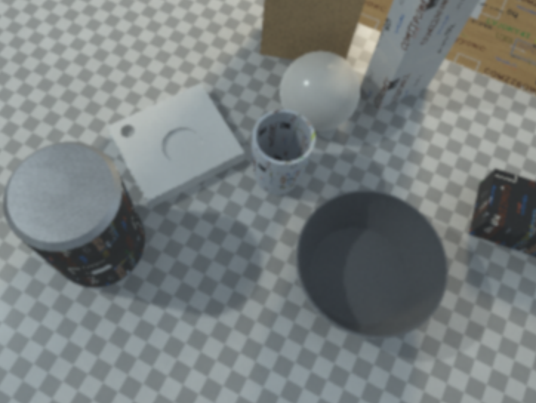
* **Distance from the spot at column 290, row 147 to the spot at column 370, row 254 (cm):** 10.8
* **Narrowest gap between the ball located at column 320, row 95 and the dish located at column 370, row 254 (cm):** 6.4
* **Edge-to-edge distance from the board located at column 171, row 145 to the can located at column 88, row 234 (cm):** 1.2
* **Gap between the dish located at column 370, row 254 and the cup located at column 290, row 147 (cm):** 3.0
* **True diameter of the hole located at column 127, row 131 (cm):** 1.2
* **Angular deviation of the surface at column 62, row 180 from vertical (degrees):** 90
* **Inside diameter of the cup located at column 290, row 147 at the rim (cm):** 4.1
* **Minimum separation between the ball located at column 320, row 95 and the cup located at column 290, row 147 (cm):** 1.6
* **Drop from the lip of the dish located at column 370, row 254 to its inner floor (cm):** 4.3
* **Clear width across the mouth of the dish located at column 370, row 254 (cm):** 10.6
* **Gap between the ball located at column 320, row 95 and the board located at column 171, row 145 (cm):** 4.8
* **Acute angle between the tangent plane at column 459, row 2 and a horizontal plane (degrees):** 90
